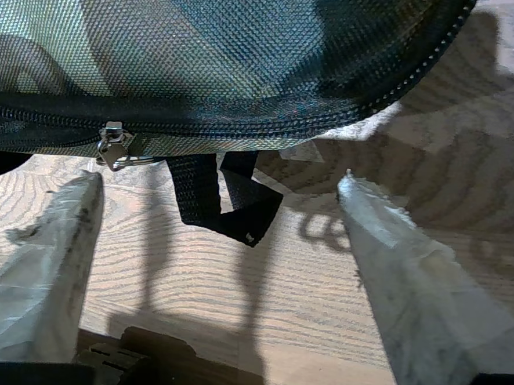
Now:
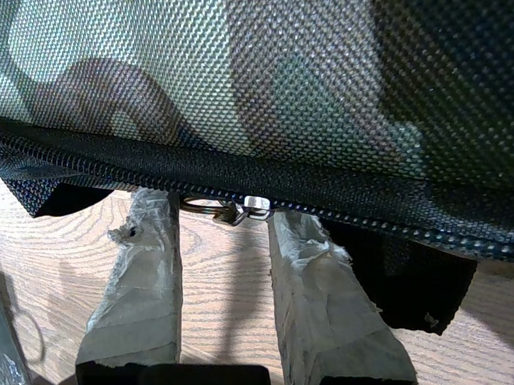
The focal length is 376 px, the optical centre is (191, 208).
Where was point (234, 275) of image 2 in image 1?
[146, 232]
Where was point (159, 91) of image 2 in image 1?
[48, 56]
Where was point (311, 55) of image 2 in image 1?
[129, 28]
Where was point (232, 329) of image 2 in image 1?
[150, 281]
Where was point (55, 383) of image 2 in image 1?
out of view
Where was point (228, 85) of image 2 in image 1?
[88, 48]
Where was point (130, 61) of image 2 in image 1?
[26, 36]
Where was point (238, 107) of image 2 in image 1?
[97, 62]
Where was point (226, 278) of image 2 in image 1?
[140, 235]
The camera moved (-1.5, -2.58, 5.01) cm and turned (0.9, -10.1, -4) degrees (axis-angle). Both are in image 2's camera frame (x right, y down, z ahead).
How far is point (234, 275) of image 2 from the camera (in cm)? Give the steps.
In image 1: (146, 232)
Lens distortion: small
Corrected for the turn = (146, 232) rotated by (-0.9, 10.1, 4) degrees = (211, 237)
Disparity in y = 237 − 275 = -38 px
Pixels from centre = 237 − 208 = 29 px
Depth = (focal length × move down − pixels from centre × move ahead) / disparity = (376 × (-2.58) − 29 × 5.01) / (-38) = (-970.08 − 145.29) / (-38) = -1115.37 / (-38) = 29.4 cm
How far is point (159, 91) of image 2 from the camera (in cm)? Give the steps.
In image 1: (48, 56)
Lens distortion: small
Corrected for the turn = (48, 56) rotated by (-0.9, 10.1, 4) degrees = (130, 63)
Disparity in x = 130 − 159 = -29 px
Pixels from centre = 130 − 191 = -61 px
Depth = (focal length × move right − pixels from centre × move ahead) / disparity = (376 × (-1.5) − (-61) × 5.01) / (-29) = (-564 − (-305.61)) / (-29) = -258.39 / (-29) = 8.9 cm
